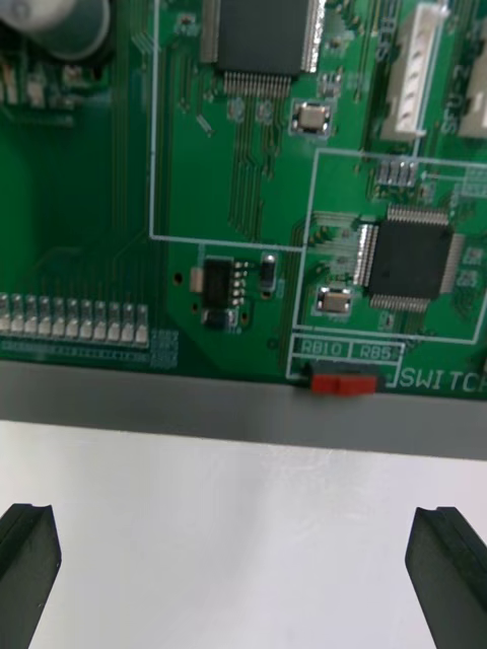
[request] depth of pixel (264,242)
Report lengths in centimetres. Answer in a sentence.
[reply] Pixel (264,242) appears at a camera distance of 5.3 cm.
[request] distance from camera to pixel (462,414)? Report lengths in centimetres. Answer in a sentence.
[reply] Pixel (462,414) sits 6.0 cm from the camera.
[request] Is the camera more than 2.2 cm away from pixel (198,168)?
[reply] yes
[request] Pixel (198,168) is how far from pixel (111,73)? Report lengths in centimetres. Answer in a sentence.
[reply] The Euclidean distance from pixel (111,73) to pixel (198,168) measures 1.5 cm.
[request] Straight-line distance, pixel (332,414) to pixel (261,431)? Report lengths in centimetres. Answer in a sentence.
[reply] Pixel (332,414) and pixel (261,431) are 1.1 cm apart.
[request] I'm wondering how far pixel (342,413) is from pixel (462,414). Report lengths in centimetres. Answer in a sentence.
[reply] From pixel (462,414) to pixel (342,413) it is 1.8 cm.
[request] Compute the depth of pixel (261,431) in camera coordinates. Report lengths in centimetres. Answer in a sentence.
[reply] The camera's distance to pixel (261,431) comes out to 6.2 cm.
